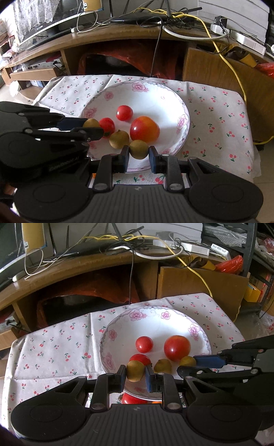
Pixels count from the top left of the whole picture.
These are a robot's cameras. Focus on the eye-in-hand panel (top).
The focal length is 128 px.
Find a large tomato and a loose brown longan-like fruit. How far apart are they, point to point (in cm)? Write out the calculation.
Large tomato: pixel (145, 129), depth ≈ 17.1 cm
Loose brown longan-like fruit: pixel (119, 139), depth ≈ 18.0 cm
Offset across the image ≈ 3.9 cm
Depth offset = 18.0 - 17.1 = 0.9 cm
Distance = √(offset across the image² + depth offset²) = √(3.9² + 0.9²) = 4.0 cm
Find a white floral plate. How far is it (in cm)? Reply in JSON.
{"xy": [154, 96], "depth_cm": 24.6}
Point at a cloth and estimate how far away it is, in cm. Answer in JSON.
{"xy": [219, 120], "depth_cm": 21.1}
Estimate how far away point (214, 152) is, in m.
0.175
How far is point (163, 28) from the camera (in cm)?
24.1
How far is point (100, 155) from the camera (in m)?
0.173
